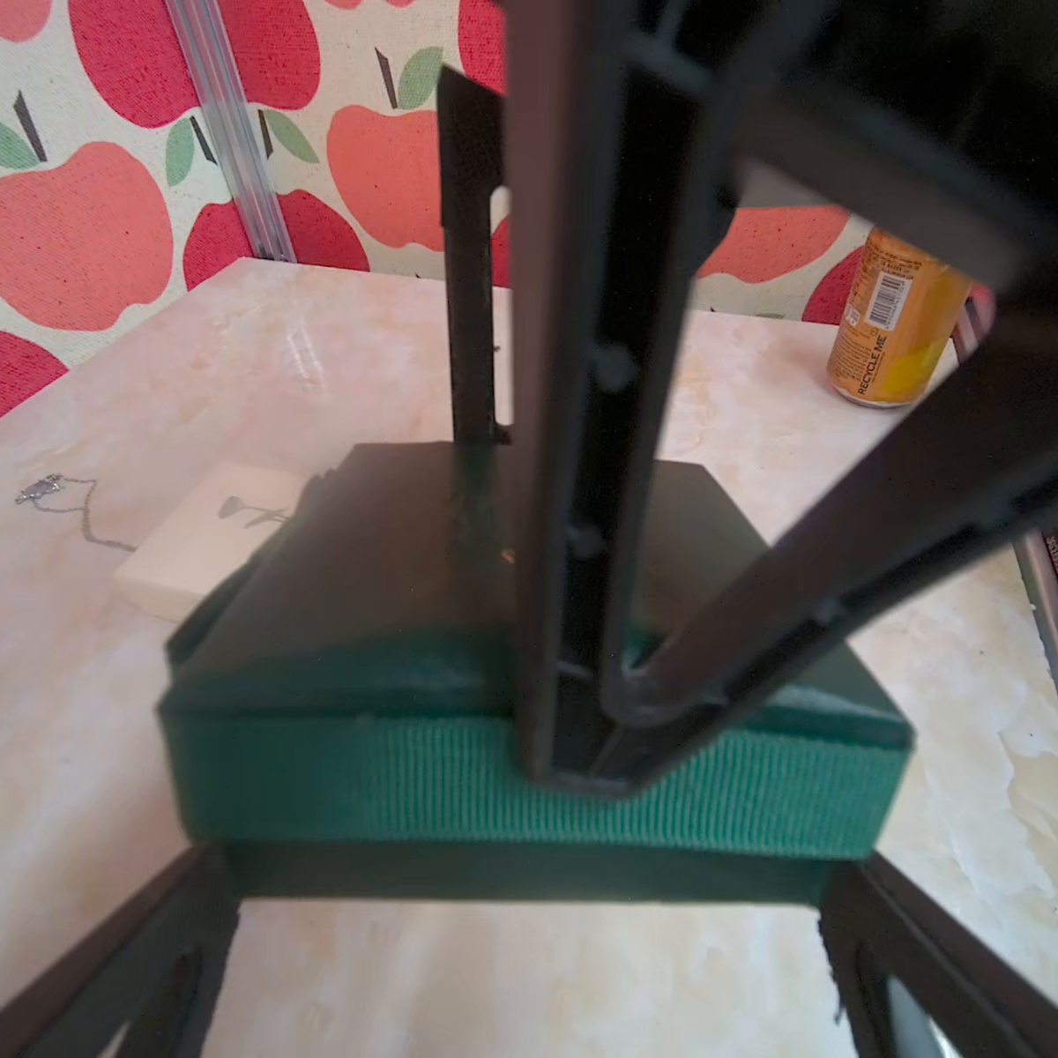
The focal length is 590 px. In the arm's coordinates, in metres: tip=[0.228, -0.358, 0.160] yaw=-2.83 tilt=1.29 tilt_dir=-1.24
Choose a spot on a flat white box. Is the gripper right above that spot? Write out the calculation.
Flat white box: at (211, 540)
Where the gripper would land: (560, 1029)
Error right in the picture ≈ -0.176 m
Error up in the picture ≈ 0.186 m
Picture right, in the arm's axes = (cos(yaw), sin(yaw)) = (cos(-2.83), sin(-2.83)) = (-0.952, -0.307)
Picture up, in the arm's axes = (-sin(yaw), cos(yaw)) = (0.307, -0.952)
Move = error right × picture right + error up × picture up = -0.176 × (-0.952, -0.307) + 0.186 × (0.307, -0.952) = (0.225, -0.123) m
Goal = tip + move = (0.228, -0.358) + (0.225, -0.123) = (0.453, -0.481) m
Distance to move = √(0.225² + (-0.123)²) = 0.256 m
Lined up (within 0.02 m)? 0.256 ≥ 0.02, so no
